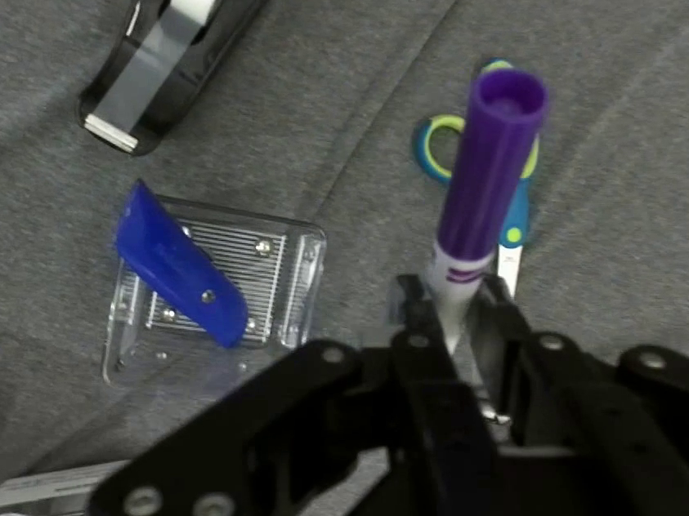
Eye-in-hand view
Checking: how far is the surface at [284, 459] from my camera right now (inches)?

approximately 4.0in

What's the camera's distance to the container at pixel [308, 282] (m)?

approximately 0.331m

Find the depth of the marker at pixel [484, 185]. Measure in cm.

approximately 12.2cm

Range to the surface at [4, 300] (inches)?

approximately 14.1in

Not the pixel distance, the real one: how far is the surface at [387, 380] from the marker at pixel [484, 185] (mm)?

approximately 44mm

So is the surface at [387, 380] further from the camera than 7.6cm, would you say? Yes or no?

yes

